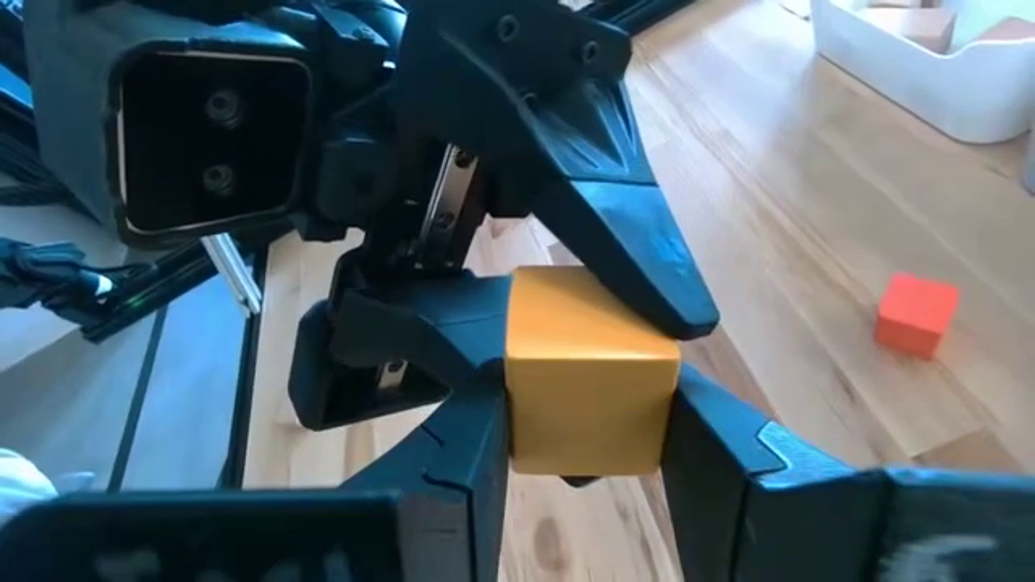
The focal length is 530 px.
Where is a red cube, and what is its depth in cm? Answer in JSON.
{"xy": [916, 312], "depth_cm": 27.0}
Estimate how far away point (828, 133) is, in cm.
38.9
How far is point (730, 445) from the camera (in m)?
0.07
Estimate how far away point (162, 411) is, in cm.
188.6
